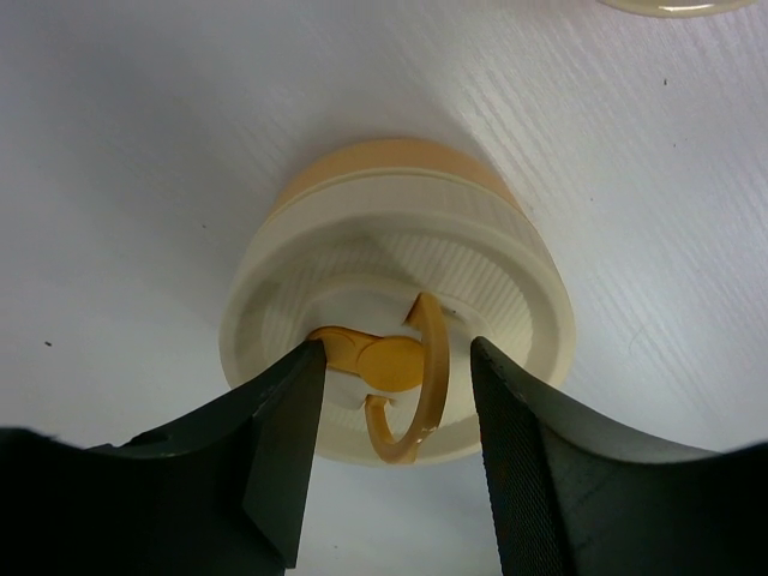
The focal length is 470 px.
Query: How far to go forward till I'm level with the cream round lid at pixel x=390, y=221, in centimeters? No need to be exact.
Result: 2 cm
